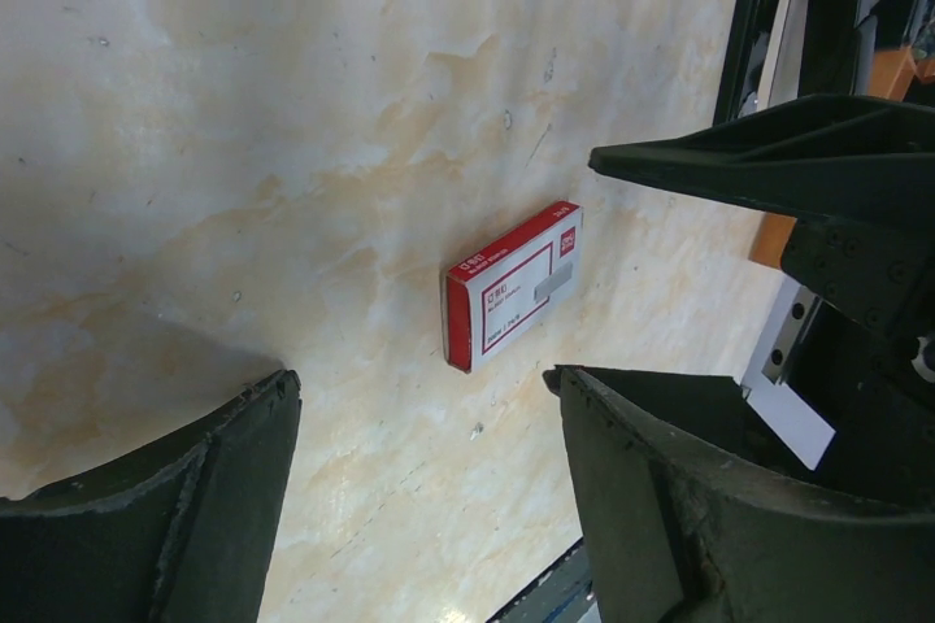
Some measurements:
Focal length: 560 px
* **the red-and-white box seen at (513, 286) forward separation from the gripper tips along the approach axis:** 5.1 cm
* **the red-and-white box side-to-side offset from the gripper axis:** 3.0 cm to the right
